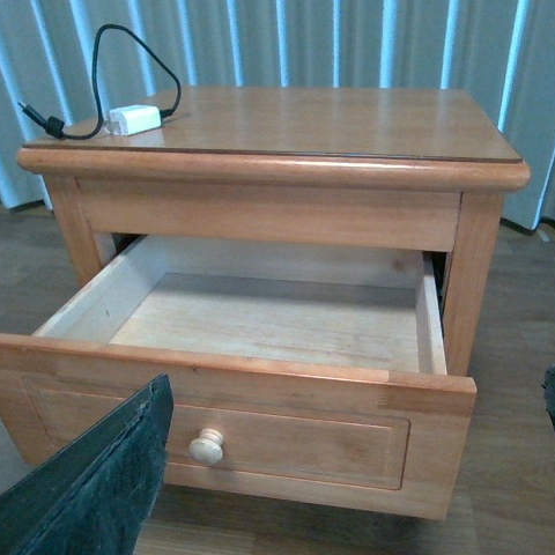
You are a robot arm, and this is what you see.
What's the left-right, up-down, front-back correction to get the jaws on the pale round knob at (206, 451)?
[A] 9 cm left, 20 cm up and 15 cm forward
[B] 9 cm right, 20 cm up and 15 cm forward
[C] 9 cm left, 20 cm down and 15 cm forward
[D] 9 cm right, 20 cm down and 15 cm forward
Answer:
[C] 9 cm left, 20 cm down and 15 cm forward
How much more forward travel do the fingers need to be level with the drawer at (302, 352)?
[A] 107 cm
[B] 57 cm
[C] 31 cm
Answer:
[C] 31 cm
Is the target, the drawer at (302, 352), left or right of where the fingers are?
[A] left
[B] right
Answer:
[A] left
What is the distance that the fingertips are from the wooden nightstand at (294, 211)?
[A] 55 cm
[B] 23 cm
[C] 35 cm
[D] 15 cm
Answer:
[C] 35 cm
